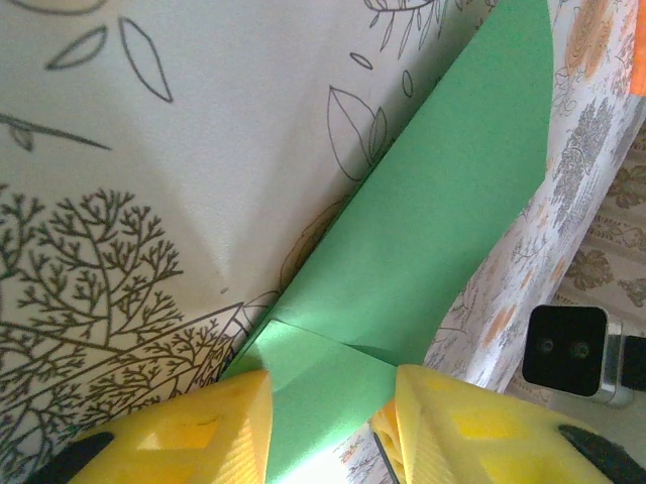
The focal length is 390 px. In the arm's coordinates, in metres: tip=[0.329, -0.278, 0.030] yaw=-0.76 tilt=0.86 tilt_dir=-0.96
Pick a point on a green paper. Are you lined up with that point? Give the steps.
Green paper: at (378, 286)
Going straight down, the gripper lands at: (303, 364)
Gap right in the picture: about 0.026 m
Gap up in the picture: about 0.011 m
Picture right, in the arm's axes = (cos(yaw), sin(yaw)) = (cos(-0.76), sin(-0.76)) = (0.725, -0.689)
Picture up, in the arm's axes = (-sin(yaw), cos(yaw)) = (0.689, 0.725)
Move = gap right * picture right + gap up * picture up = 0.026 * (0.725, -0.689) + 0.011 * (0.689, 0.725) = (0.026, -0.010) m
Goal = tip + move = (0.329, -0.278) + (0.026, -0.010) = (0.355, -0.288) m
Distance to move = sqrt(0.026^2 + (-0.010)^2) = 0.028 m
Lined up (within 0.02 m)? 0.028 >= 0.02, so no
